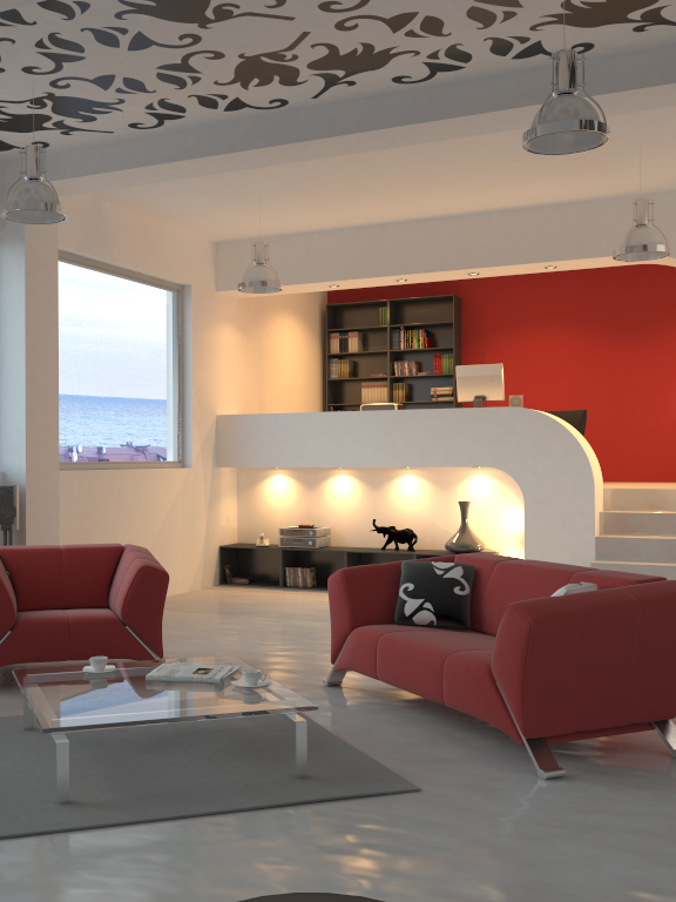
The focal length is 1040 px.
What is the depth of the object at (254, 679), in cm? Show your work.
Opposite edges: (231, 681), (271, 681)
True size ≈ 17.8 cm
Size in pixels = 271 − 231 = 40 px
Depth = focal length × true size ÷ size in pixels = 1040 × 17.8 ÷ 40 = 462.8 cm
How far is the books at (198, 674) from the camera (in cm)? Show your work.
Opposite edges: (150, 671), (233, 674)
True size ≈ 37.9 cm
Size in pixels = √((233 − 150)² + (674 − 671)²) = 83 px
Depth = focal length × true size ÷ size in pixels = 1040 × 37.9 ÷ 83 = 474.9 cm
